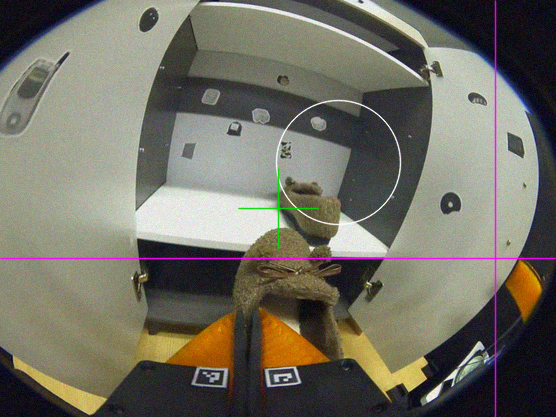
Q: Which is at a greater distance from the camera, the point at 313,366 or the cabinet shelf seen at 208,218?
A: the cabinet shelf seen at 208,218
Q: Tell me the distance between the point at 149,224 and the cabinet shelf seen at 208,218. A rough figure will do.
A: around 11 cm
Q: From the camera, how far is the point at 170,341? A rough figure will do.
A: around 33 cm
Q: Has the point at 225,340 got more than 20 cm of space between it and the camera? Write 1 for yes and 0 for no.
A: 0
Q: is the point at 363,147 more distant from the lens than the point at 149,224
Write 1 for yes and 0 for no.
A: 1
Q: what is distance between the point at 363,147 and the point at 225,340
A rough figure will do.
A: around 60 cm
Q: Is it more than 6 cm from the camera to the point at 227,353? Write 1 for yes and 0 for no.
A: 1
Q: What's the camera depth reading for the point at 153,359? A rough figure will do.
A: around 27 cm
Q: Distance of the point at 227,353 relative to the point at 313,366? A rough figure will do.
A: around 4 cm
